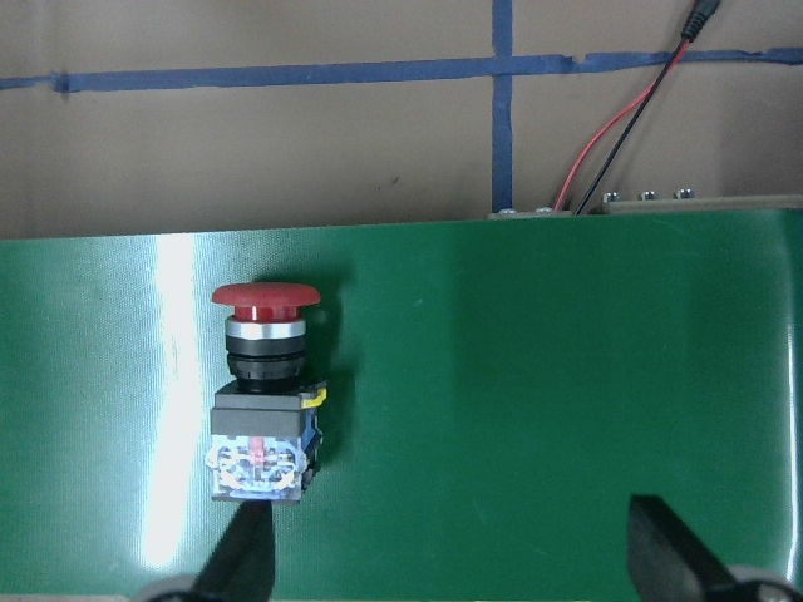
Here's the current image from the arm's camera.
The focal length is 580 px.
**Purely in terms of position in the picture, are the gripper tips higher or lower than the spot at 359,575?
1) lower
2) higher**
2)

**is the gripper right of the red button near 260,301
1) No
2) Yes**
2)

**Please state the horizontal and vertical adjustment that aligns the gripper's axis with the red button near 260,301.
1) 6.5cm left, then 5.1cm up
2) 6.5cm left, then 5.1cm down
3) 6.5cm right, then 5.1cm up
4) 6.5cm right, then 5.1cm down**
1)

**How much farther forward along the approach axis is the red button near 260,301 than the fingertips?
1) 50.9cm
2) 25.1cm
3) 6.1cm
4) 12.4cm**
3)

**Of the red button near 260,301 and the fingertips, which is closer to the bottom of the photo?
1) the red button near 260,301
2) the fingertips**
2)

